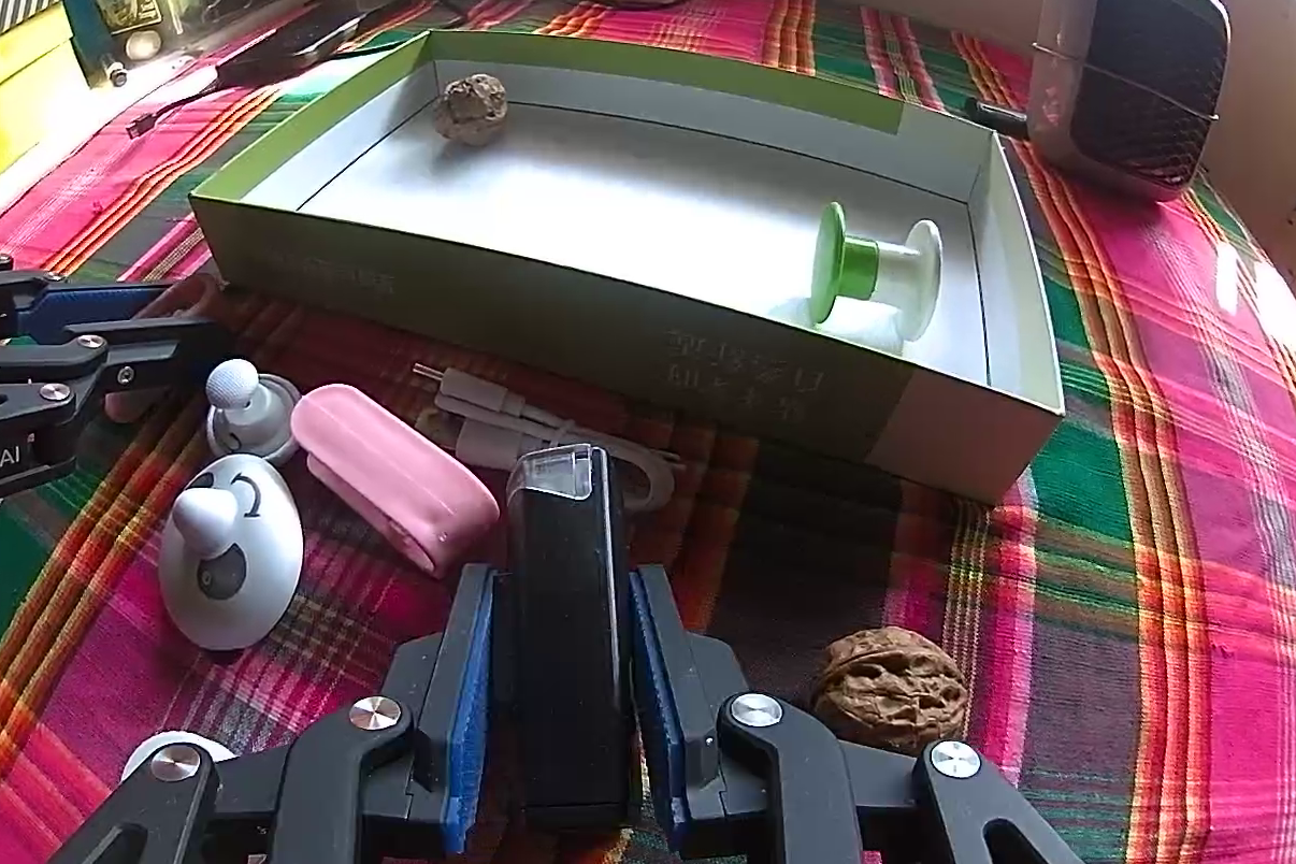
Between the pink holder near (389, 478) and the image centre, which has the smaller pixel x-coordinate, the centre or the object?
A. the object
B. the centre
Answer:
A
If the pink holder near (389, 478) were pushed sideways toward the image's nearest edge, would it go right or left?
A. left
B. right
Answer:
A
